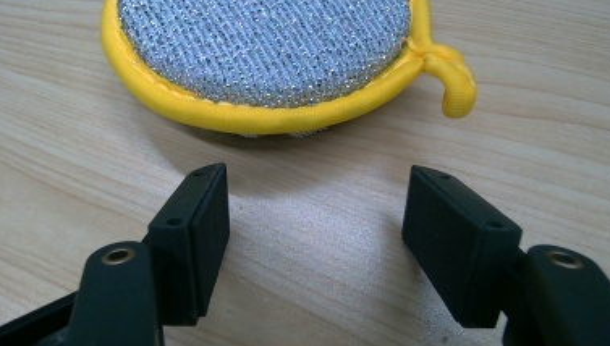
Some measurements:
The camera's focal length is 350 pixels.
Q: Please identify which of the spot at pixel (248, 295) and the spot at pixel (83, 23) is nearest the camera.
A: The spot at pixel (248, 295)
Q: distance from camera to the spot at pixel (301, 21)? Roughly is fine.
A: 11 cm
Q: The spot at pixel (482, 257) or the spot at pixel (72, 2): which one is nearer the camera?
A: The spot at pixel (482, 257)
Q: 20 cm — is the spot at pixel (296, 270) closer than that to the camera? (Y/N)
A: Y
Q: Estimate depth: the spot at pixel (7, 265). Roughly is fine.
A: 10 cm
